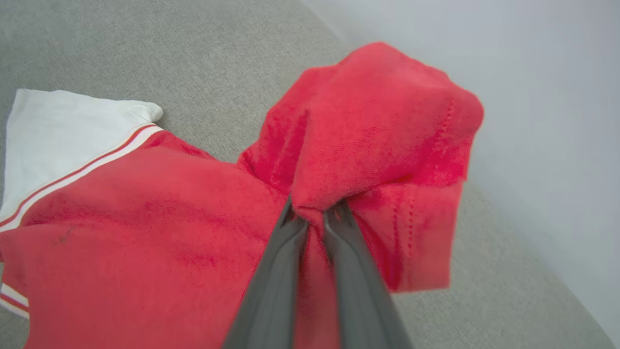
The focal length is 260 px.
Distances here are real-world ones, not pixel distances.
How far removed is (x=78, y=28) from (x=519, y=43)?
531 mm

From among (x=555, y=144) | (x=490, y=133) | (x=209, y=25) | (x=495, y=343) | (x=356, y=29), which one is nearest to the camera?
(x=495, y=343)

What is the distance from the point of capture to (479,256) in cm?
26.8

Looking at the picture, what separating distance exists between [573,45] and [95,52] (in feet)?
1.761

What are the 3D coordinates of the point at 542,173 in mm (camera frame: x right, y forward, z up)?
(366, 383, 1)

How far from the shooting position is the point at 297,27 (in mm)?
336

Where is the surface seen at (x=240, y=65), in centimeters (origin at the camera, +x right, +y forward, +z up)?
(-7.9, 28.6, 12.4)

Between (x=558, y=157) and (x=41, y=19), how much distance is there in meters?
0.683

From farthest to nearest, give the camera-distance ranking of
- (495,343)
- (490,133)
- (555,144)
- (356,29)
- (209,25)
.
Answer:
(356,29) → (490,133) → (555,144) → (209,25) → (495,343)

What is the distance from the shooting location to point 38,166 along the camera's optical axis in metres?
0.200

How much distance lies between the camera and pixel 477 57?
36.5cm

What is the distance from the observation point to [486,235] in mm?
281

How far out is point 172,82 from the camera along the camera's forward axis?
26.0cm

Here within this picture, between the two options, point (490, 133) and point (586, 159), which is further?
point (490, 133)

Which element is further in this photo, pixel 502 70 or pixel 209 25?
pixel 502 70

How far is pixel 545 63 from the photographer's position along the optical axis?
308 mm

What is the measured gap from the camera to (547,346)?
9.84 inches

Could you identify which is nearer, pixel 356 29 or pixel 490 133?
pixel 490 133

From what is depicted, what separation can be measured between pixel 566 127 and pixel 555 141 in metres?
0.025

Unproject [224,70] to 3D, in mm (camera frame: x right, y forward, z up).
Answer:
(-94, 278, 115)

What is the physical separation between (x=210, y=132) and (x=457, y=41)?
0.382 meters

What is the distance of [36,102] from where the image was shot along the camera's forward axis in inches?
9.07

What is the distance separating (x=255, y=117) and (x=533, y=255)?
365 millimetres
